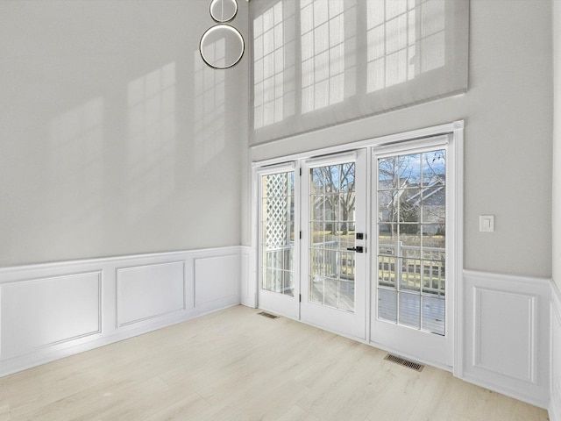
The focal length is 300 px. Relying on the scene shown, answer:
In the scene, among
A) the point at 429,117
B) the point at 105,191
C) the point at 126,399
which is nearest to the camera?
the point at 126,399

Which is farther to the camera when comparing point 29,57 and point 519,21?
point 29,57

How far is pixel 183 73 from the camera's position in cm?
374

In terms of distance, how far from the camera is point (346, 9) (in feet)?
10.4

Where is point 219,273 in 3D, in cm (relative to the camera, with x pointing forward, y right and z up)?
(416, -85, -87)

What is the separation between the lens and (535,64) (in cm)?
214

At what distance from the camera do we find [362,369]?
2.59 meters

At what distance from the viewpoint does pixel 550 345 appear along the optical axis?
6.72ft

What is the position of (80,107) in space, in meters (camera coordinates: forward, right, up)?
(2.96, -1.98, 1.02)

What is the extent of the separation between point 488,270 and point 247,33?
4.24 metres

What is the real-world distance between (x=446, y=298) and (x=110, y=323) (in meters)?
3.29

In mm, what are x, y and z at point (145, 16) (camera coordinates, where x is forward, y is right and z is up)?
(3400, -1538, 2205)

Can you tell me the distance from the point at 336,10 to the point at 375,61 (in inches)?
33.5

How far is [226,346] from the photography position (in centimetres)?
305

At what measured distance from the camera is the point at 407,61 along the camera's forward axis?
2.75m

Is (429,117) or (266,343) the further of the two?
(266,343)

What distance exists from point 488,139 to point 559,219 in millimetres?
832

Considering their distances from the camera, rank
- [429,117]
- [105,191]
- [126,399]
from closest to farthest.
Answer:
[126,399] → [429,117] → [105,191]

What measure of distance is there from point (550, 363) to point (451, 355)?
65cm

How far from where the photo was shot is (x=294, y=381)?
244 cm

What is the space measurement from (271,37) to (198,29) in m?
0.94

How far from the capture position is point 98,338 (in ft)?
10.0

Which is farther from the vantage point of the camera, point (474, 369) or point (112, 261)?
point (112, 261)
